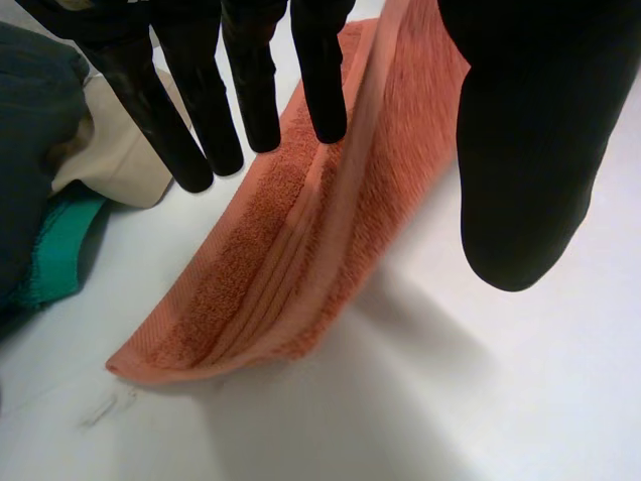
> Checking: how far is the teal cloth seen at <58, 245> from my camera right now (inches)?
8.8 inches.
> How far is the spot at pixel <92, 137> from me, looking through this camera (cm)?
26.6 centimeters.
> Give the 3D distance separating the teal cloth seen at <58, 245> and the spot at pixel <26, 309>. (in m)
0.039 meters.
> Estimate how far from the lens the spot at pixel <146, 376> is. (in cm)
17.9 centimeters.
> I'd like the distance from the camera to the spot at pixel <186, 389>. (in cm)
17.2 centimeters.
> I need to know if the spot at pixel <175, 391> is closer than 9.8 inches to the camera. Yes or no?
Yes.
